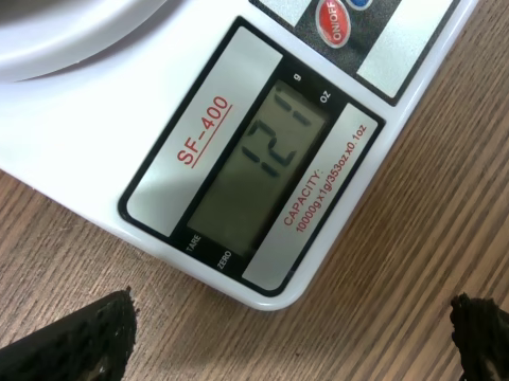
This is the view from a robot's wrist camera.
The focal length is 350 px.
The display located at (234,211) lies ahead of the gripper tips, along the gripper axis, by 0.020 m.
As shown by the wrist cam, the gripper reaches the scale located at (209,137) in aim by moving up.
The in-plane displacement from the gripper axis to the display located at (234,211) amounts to 0.020 m to the left and 0.021 m up.
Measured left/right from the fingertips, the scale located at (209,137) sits 0.027 m to the left.
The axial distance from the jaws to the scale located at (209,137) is 0.027 m.
